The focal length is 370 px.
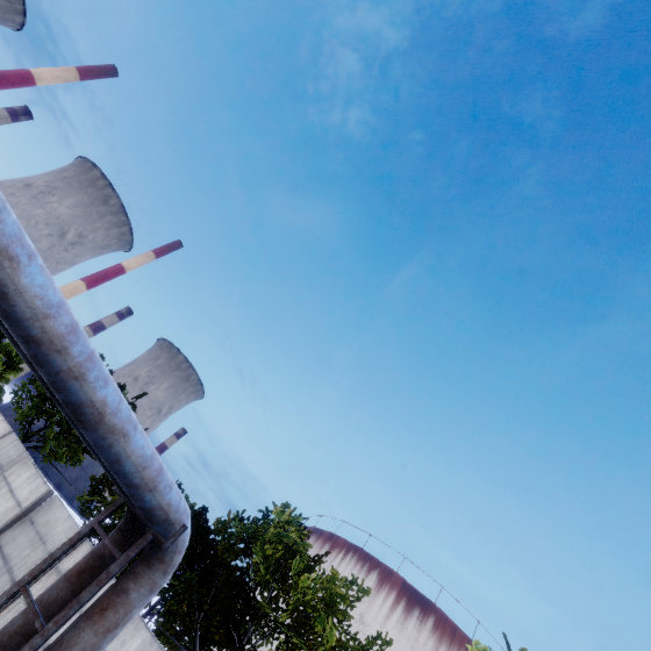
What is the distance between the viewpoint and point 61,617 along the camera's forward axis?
189 inches

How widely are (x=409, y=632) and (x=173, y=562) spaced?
237ft

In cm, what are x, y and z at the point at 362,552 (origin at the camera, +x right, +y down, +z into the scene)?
(682, 4221, 6997)

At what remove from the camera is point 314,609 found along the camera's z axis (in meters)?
11.5

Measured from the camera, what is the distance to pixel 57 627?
15.5 ft

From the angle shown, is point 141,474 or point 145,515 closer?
point 141,474

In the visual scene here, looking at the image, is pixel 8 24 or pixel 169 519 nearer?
pixel 169 519

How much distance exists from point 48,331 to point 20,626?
15.1 feet

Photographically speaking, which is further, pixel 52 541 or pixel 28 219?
pixel 28 219

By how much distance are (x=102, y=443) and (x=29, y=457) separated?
14393mm

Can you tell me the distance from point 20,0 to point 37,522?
4080 inches

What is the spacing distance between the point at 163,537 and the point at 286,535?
6032 millimetres

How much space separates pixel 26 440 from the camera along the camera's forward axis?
20.7 metres

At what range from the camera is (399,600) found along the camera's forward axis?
207 feet

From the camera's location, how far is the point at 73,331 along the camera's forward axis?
406 centimetres

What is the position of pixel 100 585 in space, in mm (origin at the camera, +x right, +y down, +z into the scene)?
(-3028, 3491, 5068)

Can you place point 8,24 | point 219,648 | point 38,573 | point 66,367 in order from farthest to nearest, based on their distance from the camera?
point 8,24, point 219,648, point 38,573, point 66,367

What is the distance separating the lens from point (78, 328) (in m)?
4.14

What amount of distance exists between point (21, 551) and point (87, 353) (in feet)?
40.3

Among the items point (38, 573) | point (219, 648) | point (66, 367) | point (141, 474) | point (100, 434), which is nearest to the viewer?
point (66, 367)

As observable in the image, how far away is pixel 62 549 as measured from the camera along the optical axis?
221 inches

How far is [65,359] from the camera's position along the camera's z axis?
4026 mm

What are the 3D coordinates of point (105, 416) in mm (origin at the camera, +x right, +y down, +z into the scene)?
(-2648, 1091, 4492)
